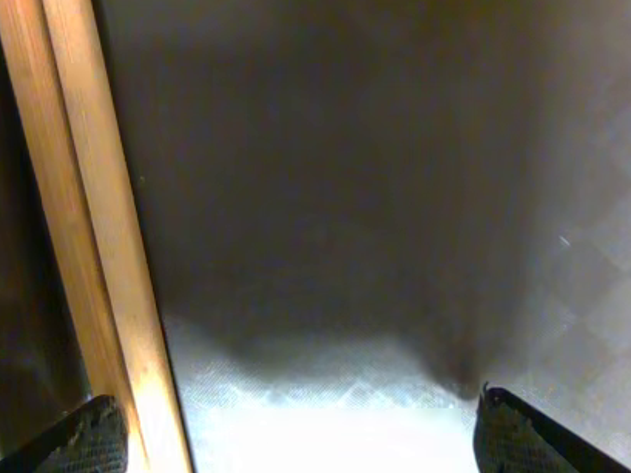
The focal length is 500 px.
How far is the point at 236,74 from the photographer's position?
0.085 m

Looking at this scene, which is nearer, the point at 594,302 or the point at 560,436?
the point at 560,436

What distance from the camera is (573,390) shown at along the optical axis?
10.5cm

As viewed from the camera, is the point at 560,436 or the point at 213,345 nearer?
the point at 560,436

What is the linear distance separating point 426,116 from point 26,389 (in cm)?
9.0

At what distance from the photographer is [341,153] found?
0.294 feet

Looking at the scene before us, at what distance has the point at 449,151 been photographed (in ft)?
0.296

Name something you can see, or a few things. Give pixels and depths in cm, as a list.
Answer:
- chopsticks [114,196]: 8.8 cm

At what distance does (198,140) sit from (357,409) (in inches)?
2.44

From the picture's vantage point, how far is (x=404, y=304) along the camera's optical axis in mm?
98

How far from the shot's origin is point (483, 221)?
0.094 m

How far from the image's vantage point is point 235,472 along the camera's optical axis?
10.6 centimetres

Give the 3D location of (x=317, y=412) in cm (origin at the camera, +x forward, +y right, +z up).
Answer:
(10.3, 0.0, -3.6)

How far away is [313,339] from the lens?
0.099 meters

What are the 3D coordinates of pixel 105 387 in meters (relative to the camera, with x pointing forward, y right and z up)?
(0.096, -0.042, -0.030)

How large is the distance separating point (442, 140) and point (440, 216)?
0.014 meters

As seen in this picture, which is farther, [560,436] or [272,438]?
[272,438]

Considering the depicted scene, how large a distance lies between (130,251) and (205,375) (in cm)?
2.9
